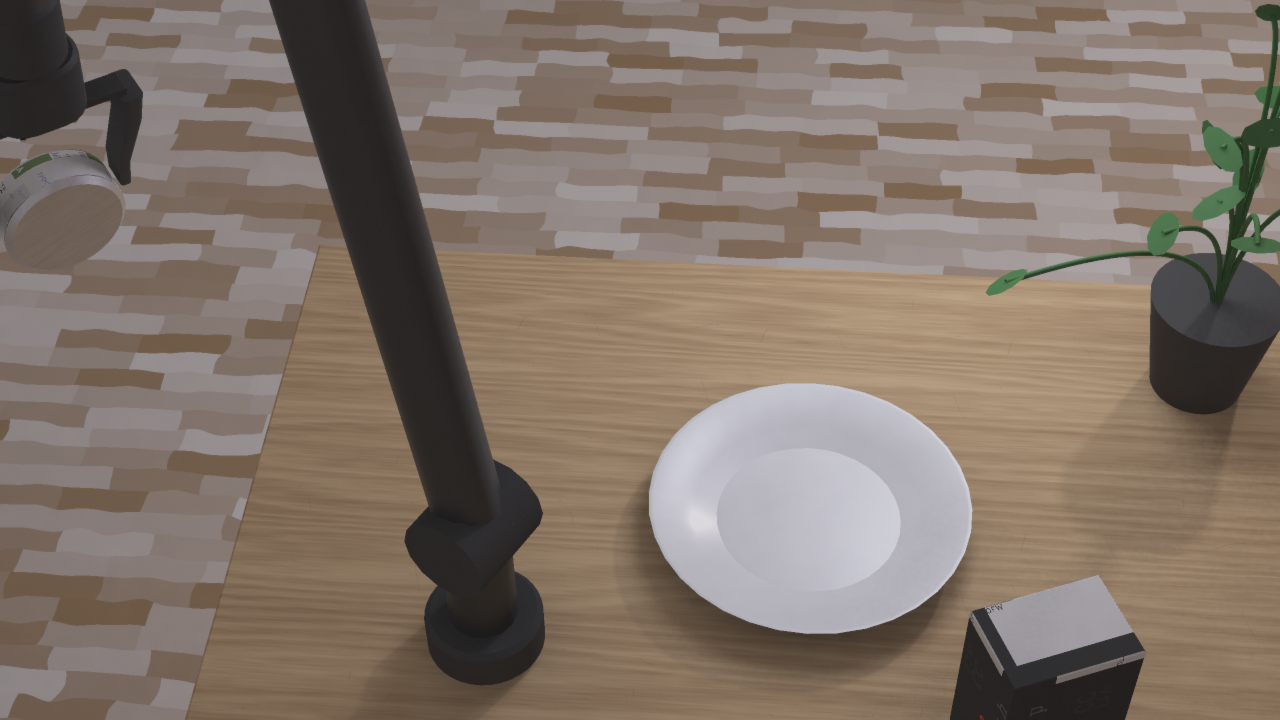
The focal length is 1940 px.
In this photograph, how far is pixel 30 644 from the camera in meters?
2.155

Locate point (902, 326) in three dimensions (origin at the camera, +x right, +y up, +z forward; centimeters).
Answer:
(21.2, 2.7, 156.5)

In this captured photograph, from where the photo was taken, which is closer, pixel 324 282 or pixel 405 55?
pixel 324 282

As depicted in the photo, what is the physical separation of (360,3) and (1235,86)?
2083mm

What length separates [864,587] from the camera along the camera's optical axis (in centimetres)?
137.8

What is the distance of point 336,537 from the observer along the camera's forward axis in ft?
4.664

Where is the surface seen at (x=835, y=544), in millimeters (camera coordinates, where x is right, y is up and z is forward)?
(142, -134, 1408)

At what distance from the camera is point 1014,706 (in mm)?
1145

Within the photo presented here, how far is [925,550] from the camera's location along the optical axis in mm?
1393

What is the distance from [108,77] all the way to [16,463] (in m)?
1.197

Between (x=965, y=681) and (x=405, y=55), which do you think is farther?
(x=405, y=55)

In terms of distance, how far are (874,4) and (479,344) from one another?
1575 mm

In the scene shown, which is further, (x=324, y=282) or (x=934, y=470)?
(x=324, y=282)

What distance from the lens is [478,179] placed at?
268.8 cm

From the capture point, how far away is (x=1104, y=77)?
2830 millimetres

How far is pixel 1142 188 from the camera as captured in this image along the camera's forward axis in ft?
8.734

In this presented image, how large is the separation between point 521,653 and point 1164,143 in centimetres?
170.6
